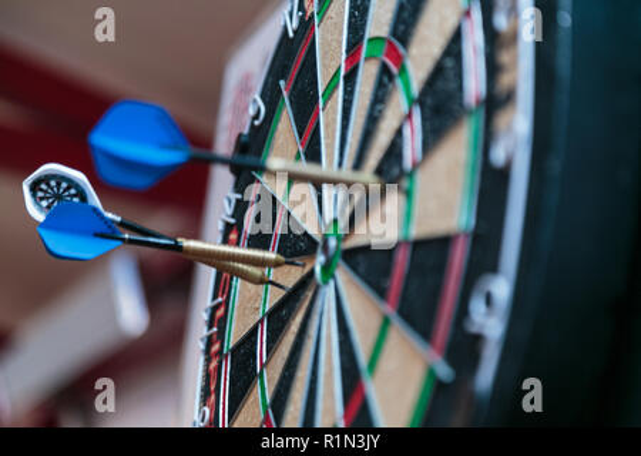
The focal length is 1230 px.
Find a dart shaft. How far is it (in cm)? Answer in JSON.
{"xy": [144, 241], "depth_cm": 57.8}
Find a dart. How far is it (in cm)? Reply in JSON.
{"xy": [165, 148], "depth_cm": 58.0}
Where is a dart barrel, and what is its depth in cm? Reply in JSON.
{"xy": [230, 254], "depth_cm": 57.9}
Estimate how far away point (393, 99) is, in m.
0.57
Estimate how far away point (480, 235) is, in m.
0.50
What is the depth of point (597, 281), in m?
0.49
